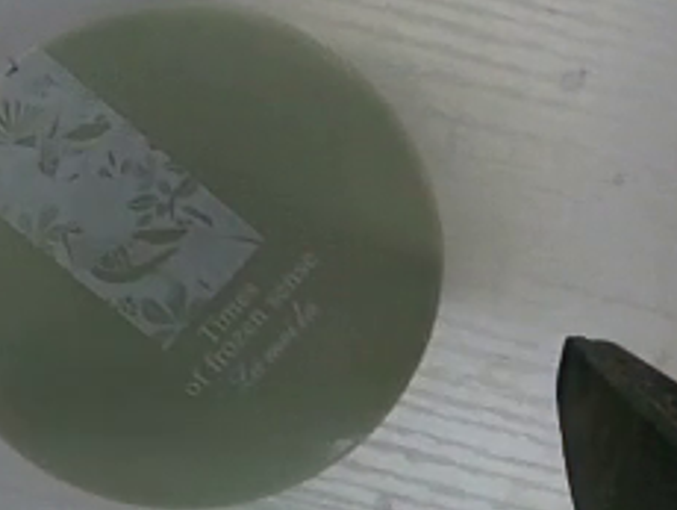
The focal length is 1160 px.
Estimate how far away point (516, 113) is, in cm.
19.3
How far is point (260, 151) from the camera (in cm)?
16.4
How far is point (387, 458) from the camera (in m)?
0.20
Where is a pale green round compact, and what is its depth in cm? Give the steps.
Location: (181, 243)
Edge pixels: (183, 4), (183, 505)
Size in the image = 505 - 4 = 501 px
Real size ≈ 7.5 cm
Distance = focal length · real size / size in the image = 1160 · 7.5 / 501 = 17.4 cm
